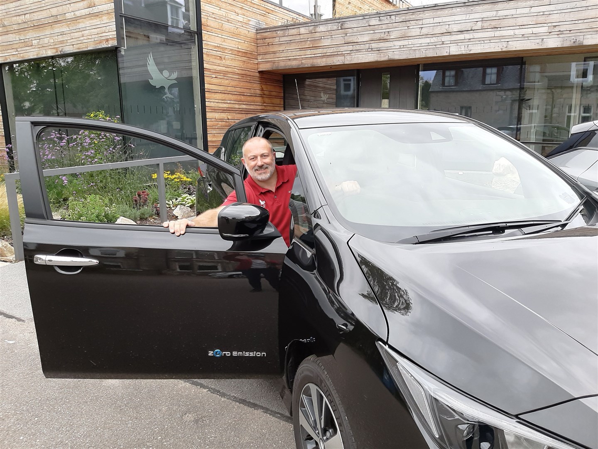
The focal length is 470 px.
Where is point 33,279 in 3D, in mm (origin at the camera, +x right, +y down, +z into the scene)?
(-1290, 265, 2266)

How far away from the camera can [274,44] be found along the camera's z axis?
12281 millimetres

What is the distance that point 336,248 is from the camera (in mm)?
1846

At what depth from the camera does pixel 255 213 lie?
211cm

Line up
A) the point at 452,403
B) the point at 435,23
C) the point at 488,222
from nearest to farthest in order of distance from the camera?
the point at 452,403, the point at 488,222, the point at 435,23

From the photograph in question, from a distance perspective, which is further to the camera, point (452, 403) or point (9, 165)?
point (9, 165)

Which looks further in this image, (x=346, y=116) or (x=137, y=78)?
(x=137, y=78)

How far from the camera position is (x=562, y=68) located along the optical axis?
10.3 m

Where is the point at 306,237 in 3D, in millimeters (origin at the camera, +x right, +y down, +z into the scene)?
(34, 58, 2082)

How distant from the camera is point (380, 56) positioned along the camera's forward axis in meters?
10.7

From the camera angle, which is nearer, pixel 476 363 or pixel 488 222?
pixel 476 363

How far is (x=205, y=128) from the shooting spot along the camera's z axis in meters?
11.4

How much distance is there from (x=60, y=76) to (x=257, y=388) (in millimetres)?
10258

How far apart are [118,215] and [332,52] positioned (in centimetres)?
696

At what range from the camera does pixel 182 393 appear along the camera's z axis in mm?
2977

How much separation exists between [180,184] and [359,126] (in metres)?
7.18

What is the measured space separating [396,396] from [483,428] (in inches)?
10.0

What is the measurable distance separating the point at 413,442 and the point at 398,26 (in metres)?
10.5

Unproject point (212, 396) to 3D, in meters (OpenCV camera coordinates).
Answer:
(-0.54, 1.08, 2.93)

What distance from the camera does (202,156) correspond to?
282 centimetres

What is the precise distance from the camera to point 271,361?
226 centimetres

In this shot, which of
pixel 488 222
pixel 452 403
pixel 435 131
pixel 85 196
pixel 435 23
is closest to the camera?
pixel 452 403

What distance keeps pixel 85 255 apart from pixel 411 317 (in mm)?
1607
